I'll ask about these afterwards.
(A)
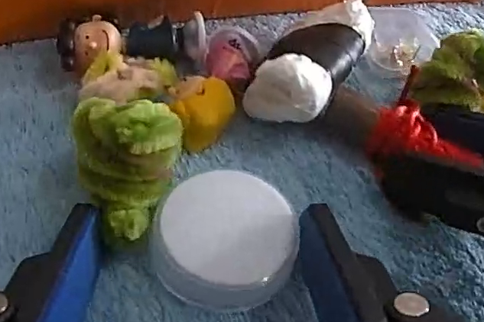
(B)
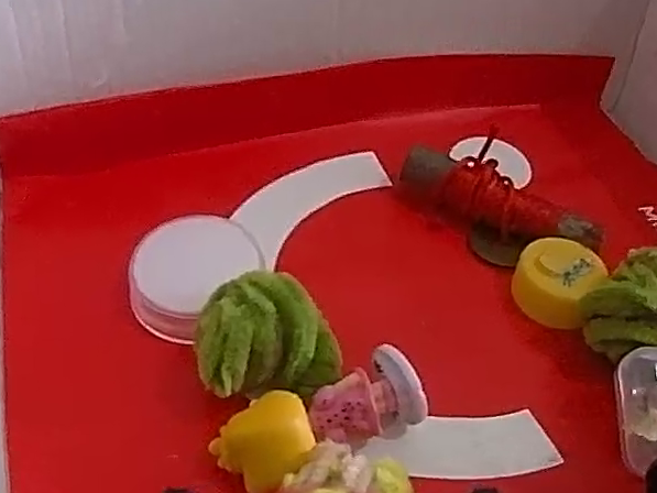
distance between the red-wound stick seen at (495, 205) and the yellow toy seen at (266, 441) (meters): 0.118
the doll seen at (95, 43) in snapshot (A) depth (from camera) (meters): 0.157
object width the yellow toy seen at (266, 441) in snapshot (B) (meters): 0.023
